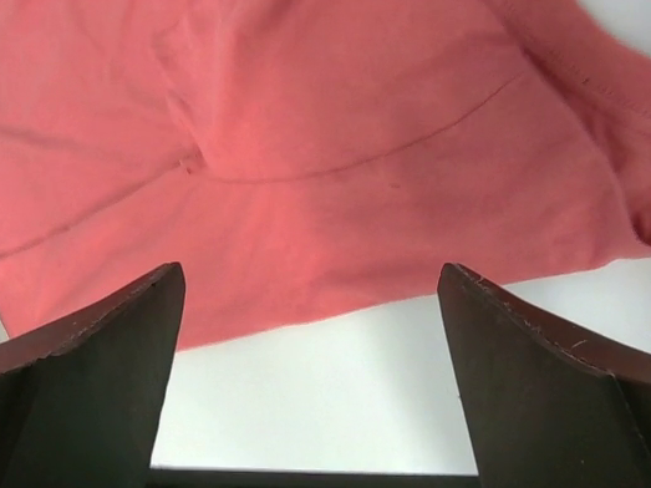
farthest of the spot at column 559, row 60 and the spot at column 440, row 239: the spot at column 440, row 239
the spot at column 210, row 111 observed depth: 32.7 cm
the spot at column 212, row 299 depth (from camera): 36.5 cm
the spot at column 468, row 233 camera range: 25.9 cm
